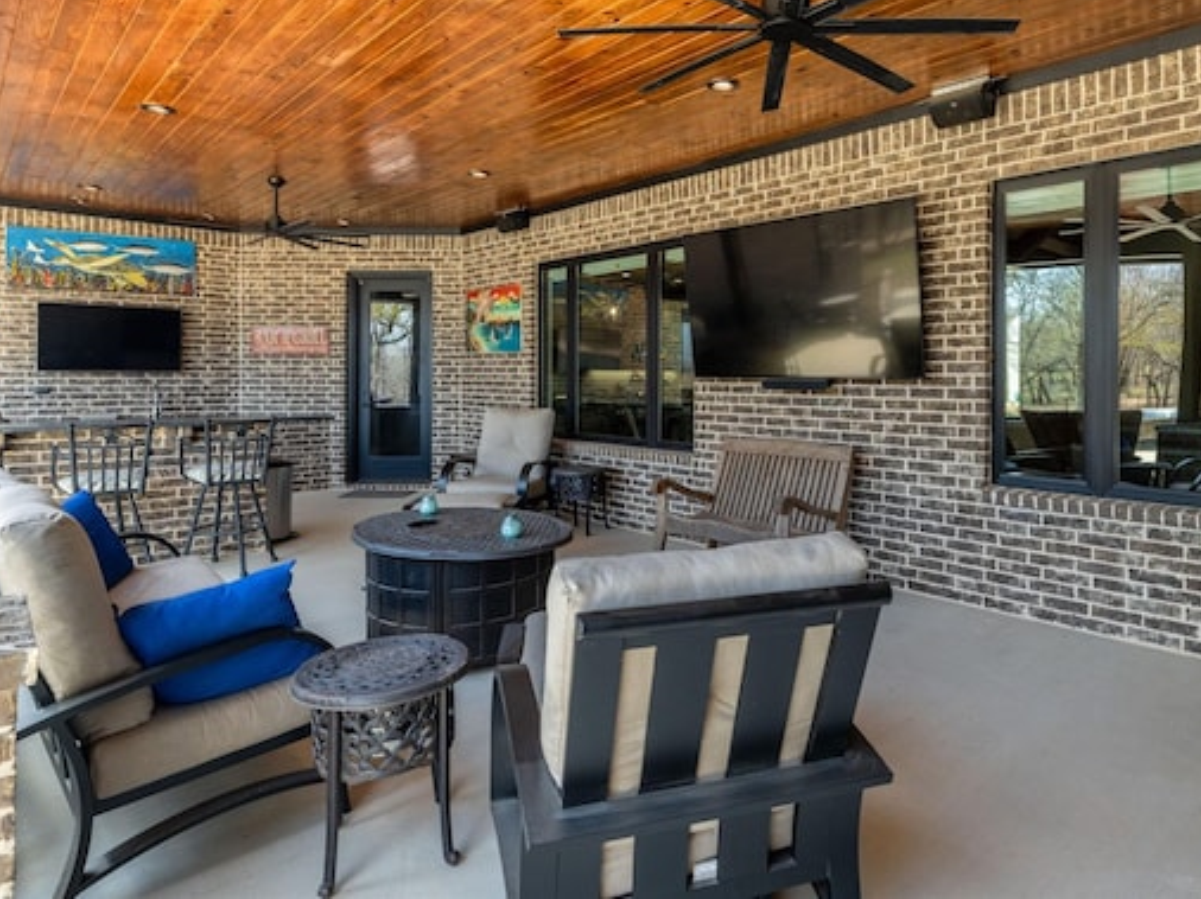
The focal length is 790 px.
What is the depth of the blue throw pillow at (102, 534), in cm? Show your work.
Edge pixels: (73, 492), (124, 580)
Physical span ≈ 38.2 cm
Apparent span = √((124 − 73)² + (580 − 492)²) = 102 px
Distance = focal length × physical span ÷ apparent span = 790 × 38.2 ÷ 102 = 295.9 cm
